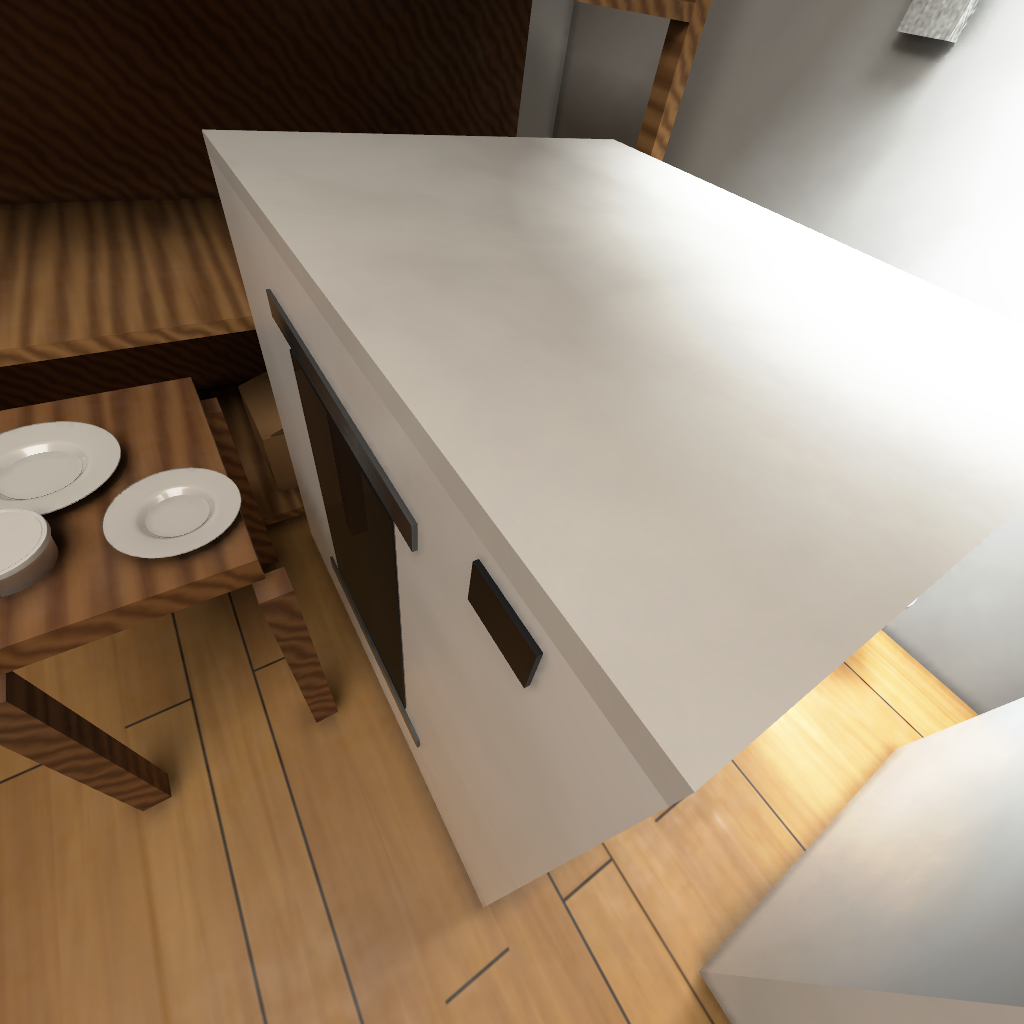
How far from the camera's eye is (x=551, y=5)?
1.671 m

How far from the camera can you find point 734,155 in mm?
1423

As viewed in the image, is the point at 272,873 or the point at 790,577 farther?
the point at 272,873

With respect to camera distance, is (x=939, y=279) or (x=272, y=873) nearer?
(x=272, y=873)

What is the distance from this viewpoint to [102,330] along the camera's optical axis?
91.0cm

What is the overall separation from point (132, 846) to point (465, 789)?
74.8 centimetres

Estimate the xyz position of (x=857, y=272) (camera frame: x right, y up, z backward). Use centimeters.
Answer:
(51.0, 35.4, -71.3)

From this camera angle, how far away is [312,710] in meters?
1.058

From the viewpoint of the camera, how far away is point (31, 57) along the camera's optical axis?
1064 millimetres

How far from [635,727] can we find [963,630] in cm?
162.5

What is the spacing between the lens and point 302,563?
54.51 inches

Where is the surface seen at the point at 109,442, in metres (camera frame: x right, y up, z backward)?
(-0.664, 0.115, -0.797)

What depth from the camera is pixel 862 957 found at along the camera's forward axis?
2.058 ft

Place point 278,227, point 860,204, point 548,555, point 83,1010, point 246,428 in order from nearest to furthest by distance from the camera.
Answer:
point 548,555
point 278,227
point 83,1010
point 860,204
point 246,428

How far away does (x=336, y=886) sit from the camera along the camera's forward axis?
927mm

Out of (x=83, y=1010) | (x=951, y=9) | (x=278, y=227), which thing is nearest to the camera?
(x=278, y=227)

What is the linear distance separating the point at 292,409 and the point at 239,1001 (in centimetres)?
101.8

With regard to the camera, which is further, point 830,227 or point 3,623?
point 830,227

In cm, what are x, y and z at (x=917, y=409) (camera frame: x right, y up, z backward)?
(39.0, 9.9, -46.4)

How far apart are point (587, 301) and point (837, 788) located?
1322 millimetres

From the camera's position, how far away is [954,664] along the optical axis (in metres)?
1.374

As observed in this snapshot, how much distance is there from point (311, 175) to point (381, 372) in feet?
1.572

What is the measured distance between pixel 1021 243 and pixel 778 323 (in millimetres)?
952
